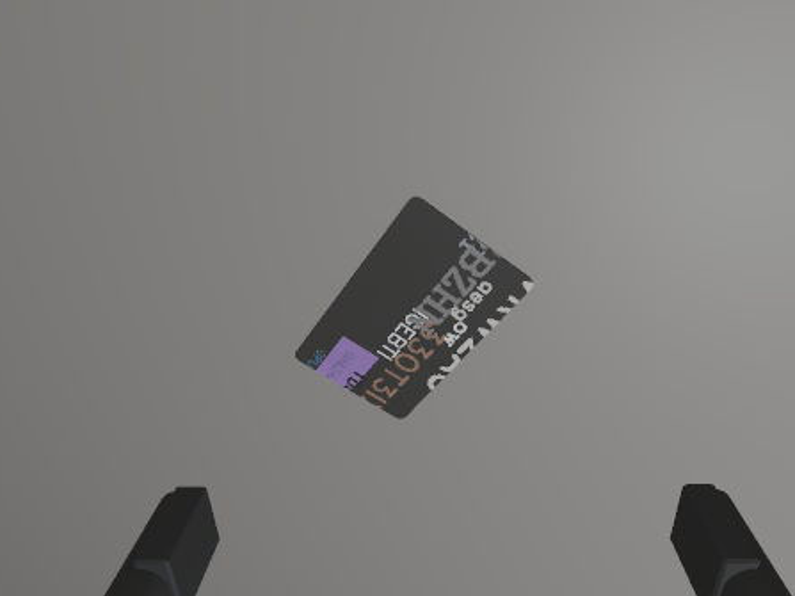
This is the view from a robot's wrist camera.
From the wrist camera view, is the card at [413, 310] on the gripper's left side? Yes
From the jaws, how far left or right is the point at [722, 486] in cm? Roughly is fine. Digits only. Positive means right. +13
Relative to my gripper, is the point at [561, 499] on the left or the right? right
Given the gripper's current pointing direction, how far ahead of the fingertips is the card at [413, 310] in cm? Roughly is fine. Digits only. 11
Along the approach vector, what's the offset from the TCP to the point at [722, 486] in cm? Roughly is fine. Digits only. 12
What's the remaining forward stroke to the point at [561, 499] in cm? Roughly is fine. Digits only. 12
